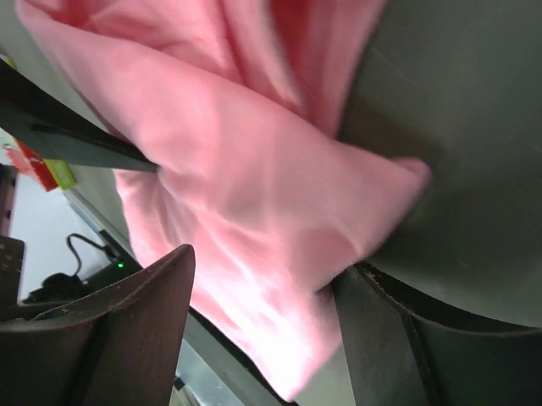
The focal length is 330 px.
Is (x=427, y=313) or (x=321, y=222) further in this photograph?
(x=321, y=222)

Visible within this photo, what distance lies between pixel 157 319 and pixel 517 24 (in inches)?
4.53

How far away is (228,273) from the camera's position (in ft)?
0.594

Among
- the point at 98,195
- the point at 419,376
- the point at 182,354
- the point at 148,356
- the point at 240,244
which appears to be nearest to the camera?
the point at 419,376

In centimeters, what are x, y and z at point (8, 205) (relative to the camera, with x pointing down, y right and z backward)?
(0.0, -15.4, -19.3)

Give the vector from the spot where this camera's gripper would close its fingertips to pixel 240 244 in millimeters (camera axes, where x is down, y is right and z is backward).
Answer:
(-1, -11, -11)

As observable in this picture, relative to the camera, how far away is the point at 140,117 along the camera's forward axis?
0.523 feet

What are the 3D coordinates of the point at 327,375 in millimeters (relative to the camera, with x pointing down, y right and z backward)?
(116, 39, -225)

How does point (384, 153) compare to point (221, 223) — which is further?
point (221, 223)

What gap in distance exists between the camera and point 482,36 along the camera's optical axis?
0.073 metres

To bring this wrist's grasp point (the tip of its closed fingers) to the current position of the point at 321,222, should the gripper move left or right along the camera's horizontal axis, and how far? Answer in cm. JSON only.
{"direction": "right", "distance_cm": 2.2}

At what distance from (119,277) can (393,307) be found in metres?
0.507

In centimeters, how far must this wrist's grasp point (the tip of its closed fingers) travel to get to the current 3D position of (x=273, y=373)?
9.6

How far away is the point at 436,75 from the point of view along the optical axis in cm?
8.4

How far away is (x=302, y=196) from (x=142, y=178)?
143mm

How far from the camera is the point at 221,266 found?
0.183 m

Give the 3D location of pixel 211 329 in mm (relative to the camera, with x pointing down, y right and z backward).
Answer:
(151, -73, -403)

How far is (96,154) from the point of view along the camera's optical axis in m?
0.196

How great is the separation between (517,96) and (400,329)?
0.194 ft

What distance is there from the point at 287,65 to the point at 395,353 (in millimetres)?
89

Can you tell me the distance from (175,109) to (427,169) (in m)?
0.102

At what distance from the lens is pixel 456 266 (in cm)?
10.8

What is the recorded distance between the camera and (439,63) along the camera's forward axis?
8.2cm

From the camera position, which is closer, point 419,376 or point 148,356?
point 419,376

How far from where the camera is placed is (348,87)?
103mm

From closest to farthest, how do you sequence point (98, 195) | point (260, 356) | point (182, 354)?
point (260, 356) → point (98, 195) → point (182, 354)

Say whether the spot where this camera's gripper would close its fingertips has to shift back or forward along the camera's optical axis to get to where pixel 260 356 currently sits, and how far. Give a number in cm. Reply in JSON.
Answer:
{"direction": "forward", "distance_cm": 5.5}
